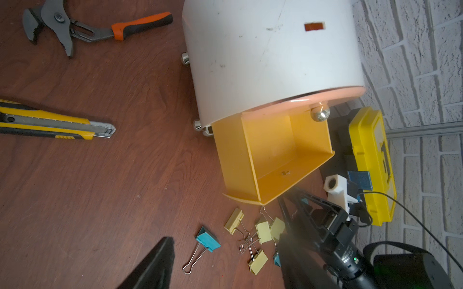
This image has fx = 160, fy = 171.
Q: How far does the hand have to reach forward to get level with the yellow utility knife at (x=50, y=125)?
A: ~135 mm.
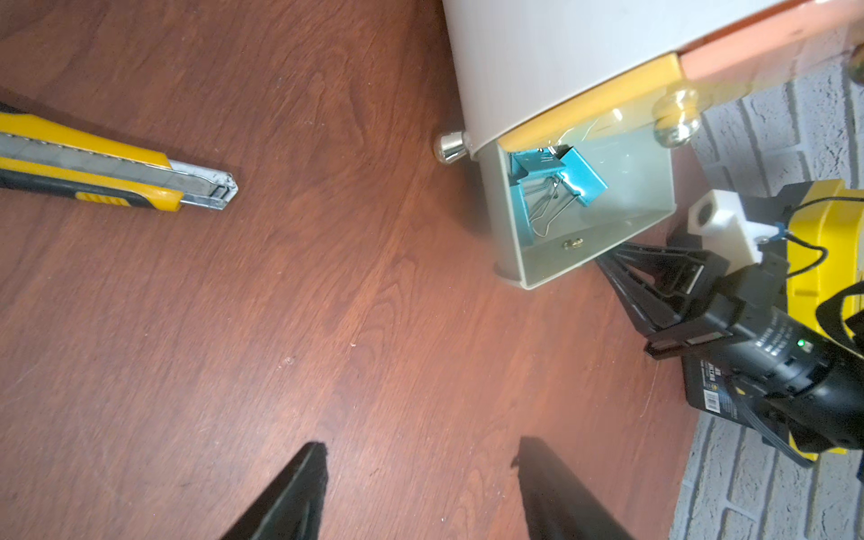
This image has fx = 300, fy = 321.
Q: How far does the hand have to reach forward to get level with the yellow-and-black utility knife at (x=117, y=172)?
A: ~90 mm.
